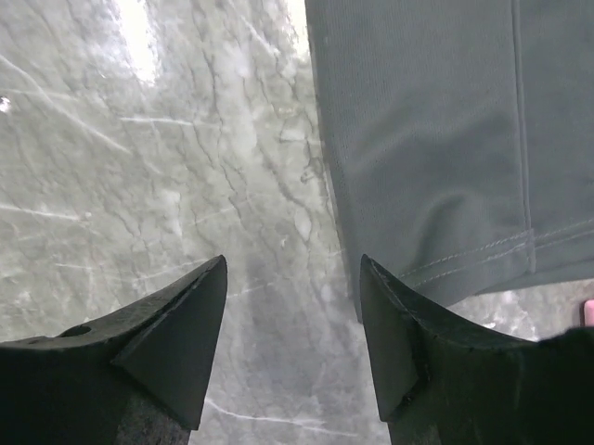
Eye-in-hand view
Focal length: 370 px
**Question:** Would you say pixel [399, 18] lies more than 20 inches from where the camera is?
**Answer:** no

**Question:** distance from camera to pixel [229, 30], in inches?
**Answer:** 6.2 inches

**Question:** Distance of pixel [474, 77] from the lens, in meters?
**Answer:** 0.171 meters

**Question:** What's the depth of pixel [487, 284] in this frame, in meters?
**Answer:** 0.198 meters

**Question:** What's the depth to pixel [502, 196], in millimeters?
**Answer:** 186 millimeters

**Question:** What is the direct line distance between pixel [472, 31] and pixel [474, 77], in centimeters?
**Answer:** 2.0 centimeters

